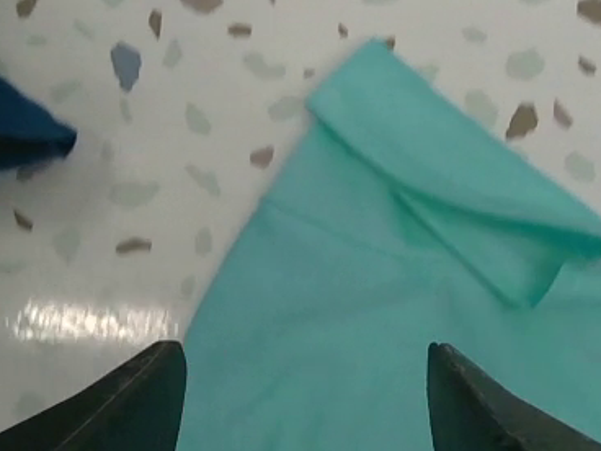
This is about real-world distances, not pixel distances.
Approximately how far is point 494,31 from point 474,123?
0.152 ft

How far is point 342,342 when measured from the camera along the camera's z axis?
0.26 metres

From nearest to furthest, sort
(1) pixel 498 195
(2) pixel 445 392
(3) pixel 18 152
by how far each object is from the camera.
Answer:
(2) pixel 445 392
(3) pixel 18 152
(1) pixel 498 195

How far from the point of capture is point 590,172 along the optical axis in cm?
28.3

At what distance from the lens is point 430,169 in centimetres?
27.8

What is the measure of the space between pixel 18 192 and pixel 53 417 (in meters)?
0.19

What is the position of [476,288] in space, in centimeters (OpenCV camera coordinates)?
(7.6, 2.7, 27.1)

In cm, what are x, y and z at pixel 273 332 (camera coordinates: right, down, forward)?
(-1.1, 4.4, 26.2)

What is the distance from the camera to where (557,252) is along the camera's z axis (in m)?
0.28

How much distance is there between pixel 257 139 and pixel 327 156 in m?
0.03

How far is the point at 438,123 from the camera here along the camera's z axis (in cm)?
28.2

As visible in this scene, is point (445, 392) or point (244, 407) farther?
point (244, 407)

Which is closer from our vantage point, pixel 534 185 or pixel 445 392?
pixel 445 392

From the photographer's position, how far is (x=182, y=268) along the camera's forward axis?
10.43 inches

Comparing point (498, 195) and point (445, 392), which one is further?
point (498, 195)

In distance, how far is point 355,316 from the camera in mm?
265

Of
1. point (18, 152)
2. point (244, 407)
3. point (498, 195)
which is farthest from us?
point (498, 195)

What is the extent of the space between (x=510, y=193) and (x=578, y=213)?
3.3 centimetres

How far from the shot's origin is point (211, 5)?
11.28 inches

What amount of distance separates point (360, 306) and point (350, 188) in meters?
0.05

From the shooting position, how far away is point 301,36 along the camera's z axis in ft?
0.94

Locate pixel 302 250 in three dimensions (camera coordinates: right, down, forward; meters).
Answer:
(0.001, 0.011, 0.269)

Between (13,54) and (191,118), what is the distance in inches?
3.11
